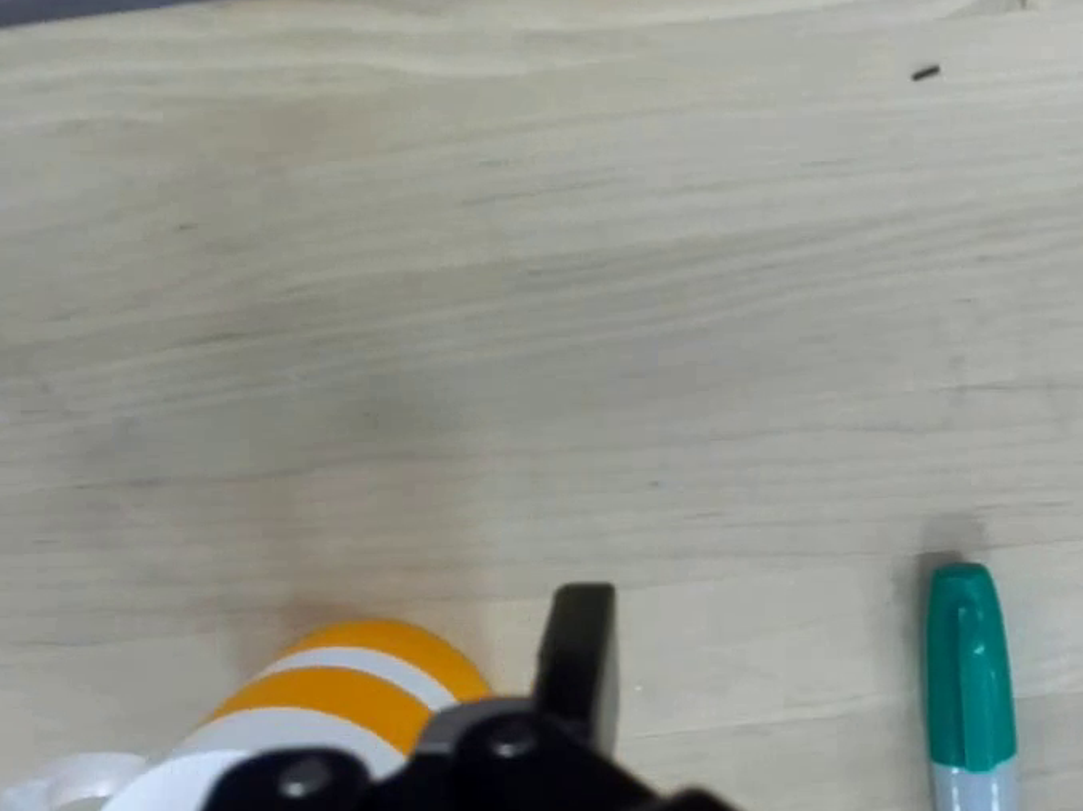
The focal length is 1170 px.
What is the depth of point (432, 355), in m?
0.29
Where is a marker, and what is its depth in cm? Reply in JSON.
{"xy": [968, 692], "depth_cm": 29.2}
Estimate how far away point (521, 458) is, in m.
0.30
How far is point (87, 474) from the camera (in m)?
0.30
